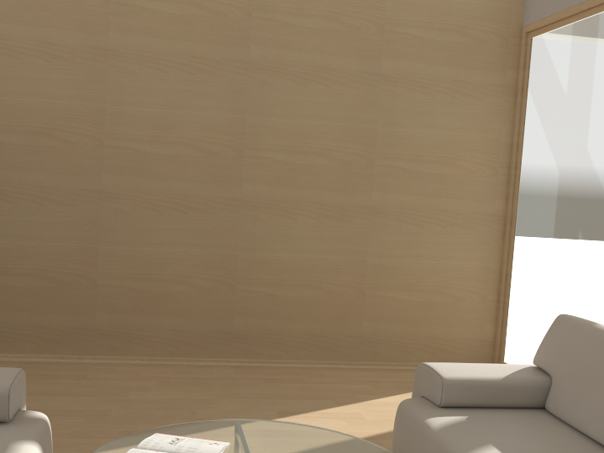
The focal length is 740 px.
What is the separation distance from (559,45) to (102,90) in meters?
3.24

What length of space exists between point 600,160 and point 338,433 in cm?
273

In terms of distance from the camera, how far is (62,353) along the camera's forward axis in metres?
5.32

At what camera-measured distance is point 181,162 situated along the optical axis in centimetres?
540

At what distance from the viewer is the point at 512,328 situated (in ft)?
18.9

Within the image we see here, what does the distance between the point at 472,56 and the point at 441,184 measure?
1001 mm

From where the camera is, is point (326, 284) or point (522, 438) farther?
point (326, 284)

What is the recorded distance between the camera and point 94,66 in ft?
17.2

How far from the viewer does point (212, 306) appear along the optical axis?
5.51 m

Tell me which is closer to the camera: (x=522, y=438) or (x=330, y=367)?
(x=522, y=438)

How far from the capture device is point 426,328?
5.84 metres

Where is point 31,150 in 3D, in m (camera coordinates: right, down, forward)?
(-1.90, -0.53, 5.19)

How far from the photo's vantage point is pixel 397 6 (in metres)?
5.62

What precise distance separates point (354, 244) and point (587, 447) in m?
2.94

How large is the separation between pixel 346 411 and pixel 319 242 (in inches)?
57.5

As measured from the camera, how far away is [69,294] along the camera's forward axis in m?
5.31

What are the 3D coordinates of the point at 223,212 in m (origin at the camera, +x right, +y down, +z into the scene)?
(-0.58, -0.10, 5.48)

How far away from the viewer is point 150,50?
5304 millimetres

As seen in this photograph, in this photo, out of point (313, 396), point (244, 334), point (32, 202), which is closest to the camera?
point (313, 396)

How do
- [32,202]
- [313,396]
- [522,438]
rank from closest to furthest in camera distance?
[522,438] < [313,396] < [32,202]

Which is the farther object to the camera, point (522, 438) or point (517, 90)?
point (517, 90)

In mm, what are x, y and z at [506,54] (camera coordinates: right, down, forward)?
(1573, -1327, 5810)

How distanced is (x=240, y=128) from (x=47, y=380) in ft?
7.23
